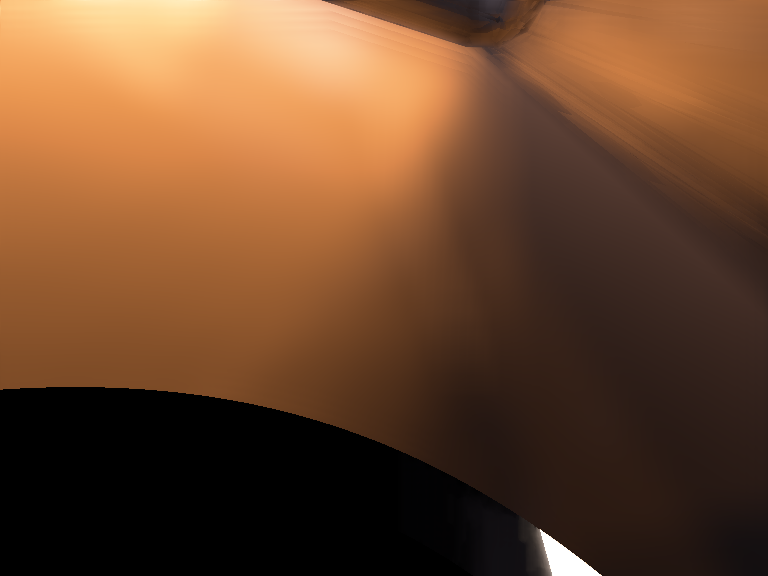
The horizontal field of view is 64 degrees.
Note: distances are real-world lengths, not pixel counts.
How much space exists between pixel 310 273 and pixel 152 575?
0.01m

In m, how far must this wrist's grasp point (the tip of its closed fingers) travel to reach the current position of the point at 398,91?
0.07

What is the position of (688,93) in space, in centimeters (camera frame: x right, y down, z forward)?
(4.6, -2.9, 9.2)

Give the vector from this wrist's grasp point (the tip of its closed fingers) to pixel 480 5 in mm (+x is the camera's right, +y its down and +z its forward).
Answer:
(35, -109, 74)

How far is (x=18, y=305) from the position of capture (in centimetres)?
2.0

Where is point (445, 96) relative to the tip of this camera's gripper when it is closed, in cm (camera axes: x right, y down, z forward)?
(1.1, -4.1, -4.6)

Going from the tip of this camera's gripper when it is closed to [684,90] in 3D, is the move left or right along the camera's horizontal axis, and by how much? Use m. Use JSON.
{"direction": "right", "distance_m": 0.049}

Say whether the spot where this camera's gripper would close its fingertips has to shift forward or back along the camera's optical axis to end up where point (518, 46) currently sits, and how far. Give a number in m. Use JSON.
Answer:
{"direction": "forward", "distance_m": 0.050}

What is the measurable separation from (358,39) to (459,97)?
0.04 metres

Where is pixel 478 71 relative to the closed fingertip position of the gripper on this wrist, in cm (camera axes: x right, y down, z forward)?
(2.4, -6.2, 0.3)

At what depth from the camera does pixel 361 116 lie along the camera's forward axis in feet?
0.20

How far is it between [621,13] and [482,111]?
68 millimetres

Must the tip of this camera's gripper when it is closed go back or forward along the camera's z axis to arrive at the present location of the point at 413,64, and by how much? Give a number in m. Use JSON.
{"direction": "back", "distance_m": 0.022}

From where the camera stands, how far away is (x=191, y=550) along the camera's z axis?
21mm

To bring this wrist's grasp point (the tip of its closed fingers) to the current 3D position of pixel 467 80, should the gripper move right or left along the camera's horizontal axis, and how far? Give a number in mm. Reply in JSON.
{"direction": "right", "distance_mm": 18}

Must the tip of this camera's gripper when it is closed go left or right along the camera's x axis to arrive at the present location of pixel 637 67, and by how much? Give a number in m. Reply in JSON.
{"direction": "right", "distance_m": 0.049}

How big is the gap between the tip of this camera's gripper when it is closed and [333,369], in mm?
113

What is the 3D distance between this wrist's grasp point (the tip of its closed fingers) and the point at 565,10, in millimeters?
111

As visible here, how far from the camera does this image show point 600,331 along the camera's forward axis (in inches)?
1.26
